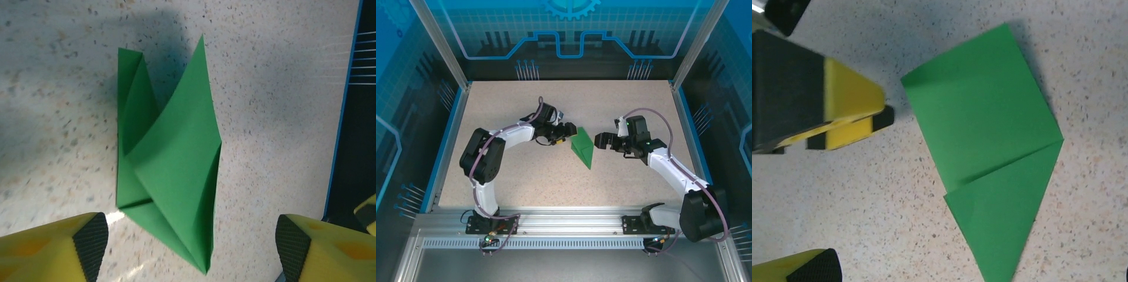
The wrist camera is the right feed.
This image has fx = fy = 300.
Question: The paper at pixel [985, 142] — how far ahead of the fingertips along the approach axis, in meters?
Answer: around 0.143 meters

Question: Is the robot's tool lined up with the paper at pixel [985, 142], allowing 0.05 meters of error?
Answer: yes

